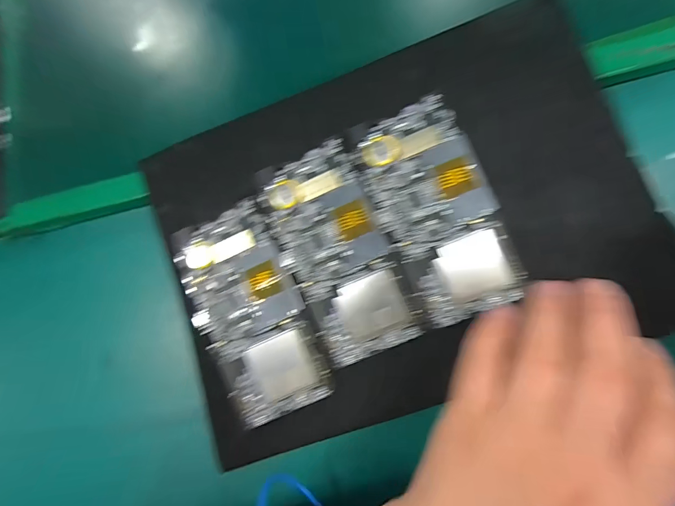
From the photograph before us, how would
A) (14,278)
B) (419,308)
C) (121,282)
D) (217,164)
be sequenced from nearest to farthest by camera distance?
(419,308)
(217,164)
(14,278)
(121,282)

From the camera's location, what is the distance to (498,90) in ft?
0.76

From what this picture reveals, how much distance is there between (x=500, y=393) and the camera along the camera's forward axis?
139mm

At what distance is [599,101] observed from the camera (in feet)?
0.72

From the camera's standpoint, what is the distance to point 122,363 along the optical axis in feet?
3.18

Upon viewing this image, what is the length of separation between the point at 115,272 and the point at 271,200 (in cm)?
86.6

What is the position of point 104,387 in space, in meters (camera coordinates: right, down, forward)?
(-0.666, 0.385, 0.919)

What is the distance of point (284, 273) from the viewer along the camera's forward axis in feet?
0.77

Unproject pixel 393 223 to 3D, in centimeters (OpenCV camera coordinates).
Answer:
(4.0, -2.1, 23.0)

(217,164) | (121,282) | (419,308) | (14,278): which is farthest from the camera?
(121,282)

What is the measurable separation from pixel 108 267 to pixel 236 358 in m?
0.82

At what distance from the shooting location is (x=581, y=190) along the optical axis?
0.22m

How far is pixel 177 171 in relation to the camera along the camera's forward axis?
25.1 centimetres

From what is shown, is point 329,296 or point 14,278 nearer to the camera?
point 329,296

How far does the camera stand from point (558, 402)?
0.420 feet

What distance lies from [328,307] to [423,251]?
3.08 inches

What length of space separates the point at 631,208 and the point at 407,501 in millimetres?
225

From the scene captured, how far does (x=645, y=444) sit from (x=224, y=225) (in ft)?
0.84

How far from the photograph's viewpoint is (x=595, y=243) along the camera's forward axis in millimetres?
212

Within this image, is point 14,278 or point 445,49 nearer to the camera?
point 445,49

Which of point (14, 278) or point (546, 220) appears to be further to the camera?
point (14, 278)

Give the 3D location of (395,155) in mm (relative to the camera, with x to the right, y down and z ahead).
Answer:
(41, -70, 230)

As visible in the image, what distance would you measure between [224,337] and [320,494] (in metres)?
0.12
